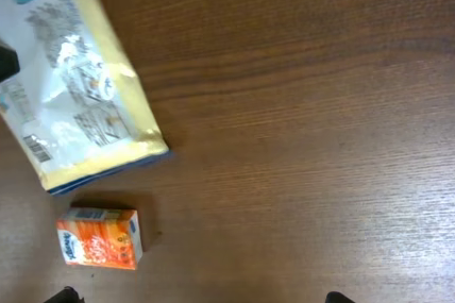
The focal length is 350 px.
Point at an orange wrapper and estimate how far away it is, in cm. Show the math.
Position in the image: (100, 240)
Edges: (59, 236), (140, 240)
Size in the image = sqrt((140 - 59)^2 + (240 - 236)^2) = 81 px
True size: about 7.6 cm
Distance from the camera = focal length * true size / size in the image = 350 * 7.6 / 81 = 32.8 cm
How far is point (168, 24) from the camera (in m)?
0.254
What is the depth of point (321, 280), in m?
0.323
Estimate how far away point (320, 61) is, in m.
0.245
